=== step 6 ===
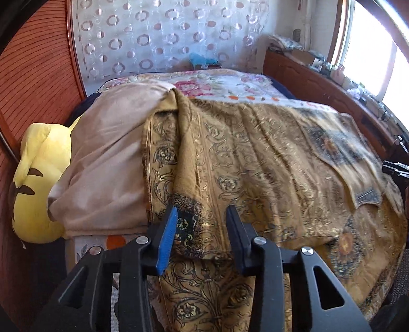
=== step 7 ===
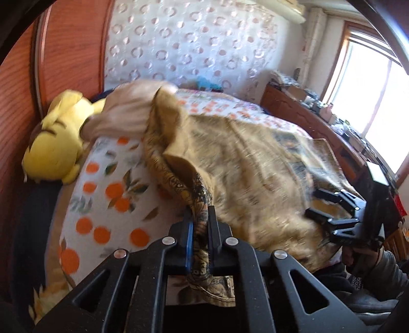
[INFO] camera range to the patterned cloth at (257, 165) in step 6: 17.8 cm.
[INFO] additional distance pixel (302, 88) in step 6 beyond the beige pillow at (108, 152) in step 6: 124.1 cm.
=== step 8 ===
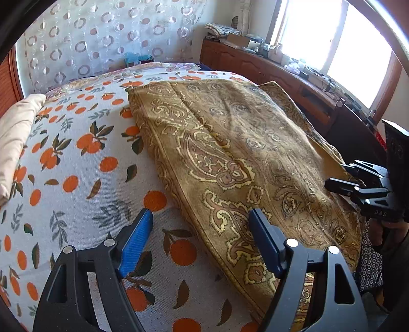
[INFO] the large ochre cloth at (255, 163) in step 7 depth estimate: 23.1 cm.
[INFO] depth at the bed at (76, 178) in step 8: 12.3 cm.
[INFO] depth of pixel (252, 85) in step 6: 105.5 cm.
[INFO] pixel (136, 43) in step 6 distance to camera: 126.5 cm.
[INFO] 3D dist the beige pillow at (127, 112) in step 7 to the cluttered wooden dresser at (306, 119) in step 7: 181.9 cm.
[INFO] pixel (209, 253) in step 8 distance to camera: 9.8 cm.
